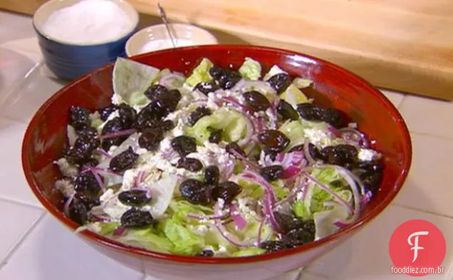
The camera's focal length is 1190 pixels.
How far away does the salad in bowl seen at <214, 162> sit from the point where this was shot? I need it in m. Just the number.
1.034
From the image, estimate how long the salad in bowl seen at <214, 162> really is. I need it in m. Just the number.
0.286
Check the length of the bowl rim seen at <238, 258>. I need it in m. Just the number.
0.312
